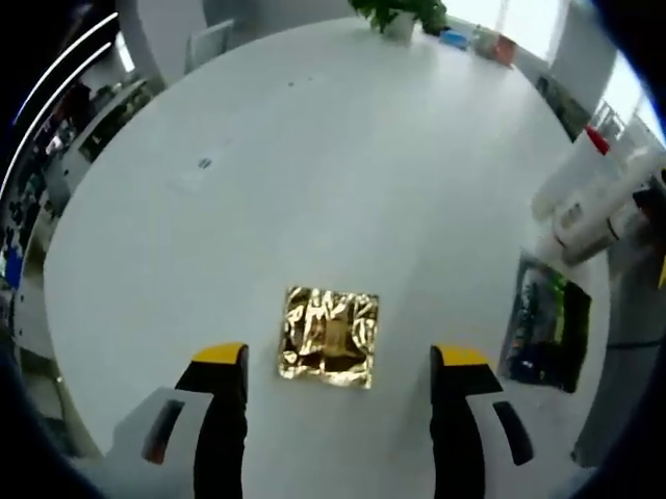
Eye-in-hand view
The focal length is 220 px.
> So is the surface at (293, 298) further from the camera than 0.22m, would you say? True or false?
False
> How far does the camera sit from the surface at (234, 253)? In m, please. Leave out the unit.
0.165
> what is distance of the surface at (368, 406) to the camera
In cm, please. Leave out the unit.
11.8
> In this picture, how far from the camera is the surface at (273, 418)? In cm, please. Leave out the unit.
11.4
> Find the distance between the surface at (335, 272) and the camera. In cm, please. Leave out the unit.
15.7
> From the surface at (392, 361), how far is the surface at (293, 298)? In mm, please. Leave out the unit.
80
